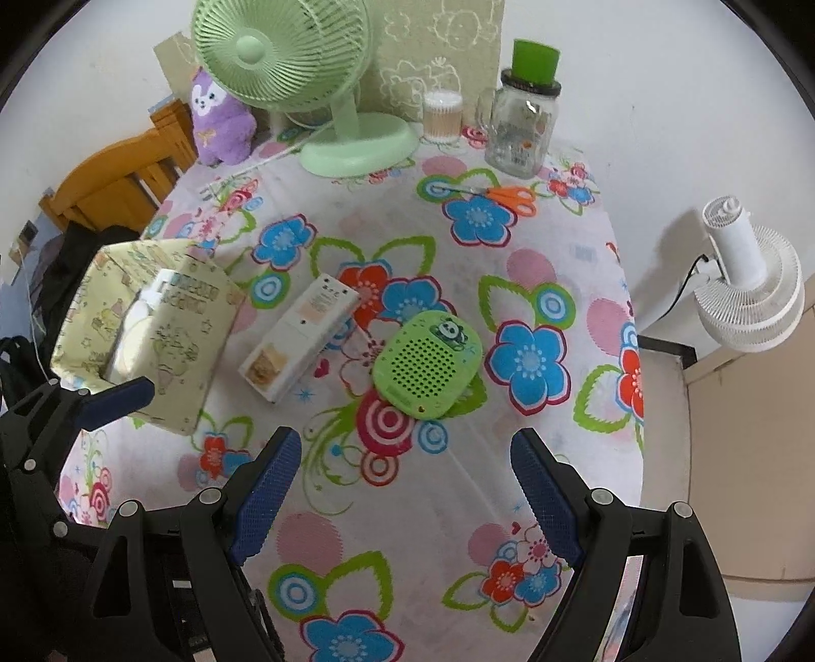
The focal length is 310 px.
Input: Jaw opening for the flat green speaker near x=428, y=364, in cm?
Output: Probably around 7.5 cm.
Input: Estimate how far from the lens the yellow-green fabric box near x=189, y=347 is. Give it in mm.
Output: The depth is 224 mm.
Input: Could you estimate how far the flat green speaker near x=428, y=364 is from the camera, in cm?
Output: Close to 25.5 cm.
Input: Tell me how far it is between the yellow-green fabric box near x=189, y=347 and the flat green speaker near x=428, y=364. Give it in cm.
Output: 20.7 cm or so.
